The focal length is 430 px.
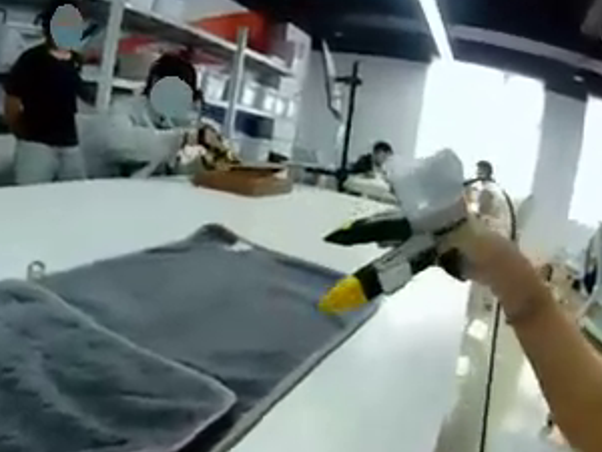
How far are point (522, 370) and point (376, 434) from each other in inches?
100.53

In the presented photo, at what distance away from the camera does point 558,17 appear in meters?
3.521

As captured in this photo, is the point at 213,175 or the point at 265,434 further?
the point at 213,175

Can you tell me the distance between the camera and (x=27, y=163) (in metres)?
1.776

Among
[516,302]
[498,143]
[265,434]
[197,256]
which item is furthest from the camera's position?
[498,143]

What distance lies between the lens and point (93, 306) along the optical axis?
15.33 inches

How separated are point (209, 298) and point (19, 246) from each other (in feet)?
1.078

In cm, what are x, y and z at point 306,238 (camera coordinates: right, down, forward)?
(1.1, 2.6, 92.5)

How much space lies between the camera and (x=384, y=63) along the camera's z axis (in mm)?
5882

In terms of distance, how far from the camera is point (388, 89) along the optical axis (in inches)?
231.50

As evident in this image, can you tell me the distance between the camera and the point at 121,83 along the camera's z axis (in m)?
2.615

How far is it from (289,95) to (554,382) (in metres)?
5.011

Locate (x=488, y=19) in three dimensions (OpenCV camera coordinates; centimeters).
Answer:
(225.1, -246.3, 423.9)

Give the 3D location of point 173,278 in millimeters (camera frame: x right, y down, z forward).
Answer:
(-160, 64, 515)

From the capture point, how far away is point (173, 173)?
1739 millimetres

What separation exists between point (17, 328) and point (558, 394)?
53.2 centimetres

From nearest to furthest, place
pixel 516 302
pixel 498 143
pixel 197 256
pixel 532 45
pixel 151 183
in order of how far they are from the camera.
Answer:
pixel 516 302 < pixel 197 256 < pixel 151 183 < pixel 532 45 < pixel 498 143

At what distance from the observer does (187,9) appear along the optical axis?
3.846 m

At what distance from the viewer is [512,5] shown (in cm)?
371.0

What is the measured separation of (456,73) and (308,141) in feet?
7.795

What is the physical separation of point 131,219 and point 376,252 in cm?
51.6

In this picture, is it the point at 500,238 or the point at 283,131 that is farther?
the point at 283,131

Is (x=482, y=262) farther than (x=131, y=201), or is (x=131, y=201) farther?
(x=131, y=201)
